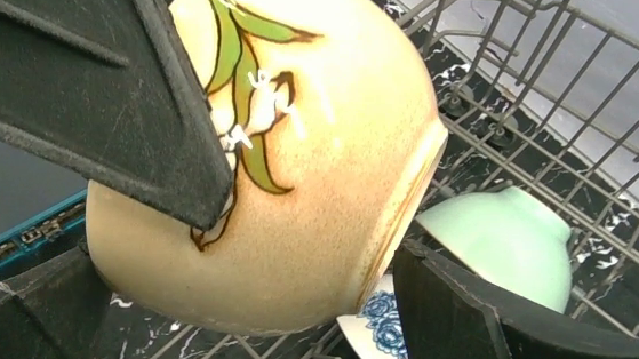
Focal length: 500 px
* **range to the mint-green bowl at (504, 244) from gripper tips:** 222 millimetres
